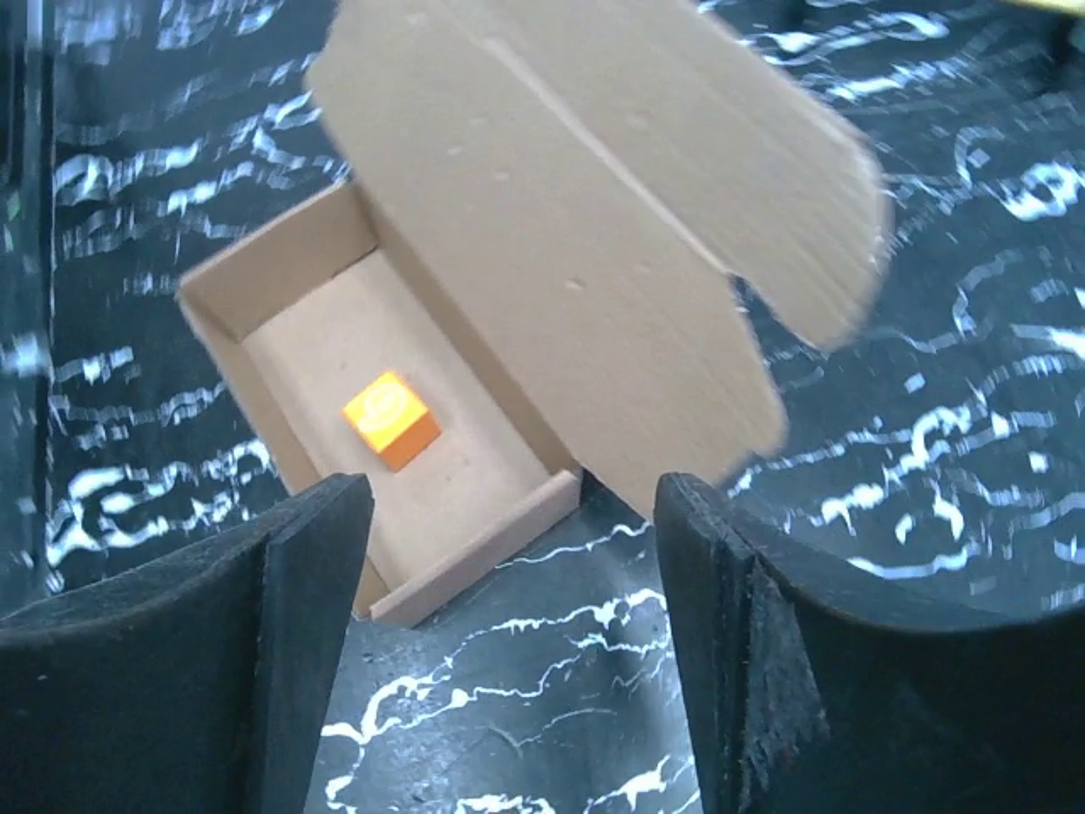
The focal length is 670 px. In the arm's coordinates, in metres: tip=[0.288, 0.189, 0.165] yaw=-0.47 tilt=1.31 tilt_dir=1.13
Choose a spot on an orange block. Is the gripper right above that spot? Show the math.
Orange block: at (390, 416)
Where the gripper would land: (551, 597)
Offset right in the image ≈ -0.066 m
Offset up in the image ≈ 0.072 m
Image right, in the arm's axes = (cos(yaw), sin(yaw)) = (cos(-0.47), sin(-0.47)) = (0.892, -0.453)
Image up, in the arm's axes = (-sin(yaw), cos(yaw)) = (0.453, 0.892)
Move = offset right × image right + offset up × image up = -0.066 × (0.892, -0.453) + 0.072 × (0.453, 0.892) = (-0.026, 0.094) m
Target = tip + move = (0.288, 0.189) + (-0.026, 0.094) = (0.262, 0.283) m
Length of the move = √((-0.026)² + 0.094²) = 0.098 m
Lined up (within 0.02 m)? 0.098 ≥ 0.02, so no
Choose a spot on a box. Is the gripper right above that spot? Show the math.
Box: at (573, 168)
Where the gripper would land: (551, 597)
Offset right in the image ≈ 0.018 m
Offset up in the image ≈ 0.127 m
Image right, in the arm's axes = (cos(yaw), sin(yaw)) = (cos(-0.47), sin(-0.47)) = (0.892, -0.453)
Image up, in the arm's axes = (-sin(yaw), cos(yaw)) = (0.453, 0.892)
Move = offset right × image right + offset up × image up = 0.018 × (0.892, -0.453) + 0.127 × (0.453, 0.892) = (0.074, 0.105) m
Target = tip + move = (0.288, 0.189) + (0.074, 0.105) = (0.362, 0.294) m
Length of the move = √(0.074² + 0.105²) = 0.128 m
Lined up (within 0.02 m)? 0.128 ≥ 0.02, so no
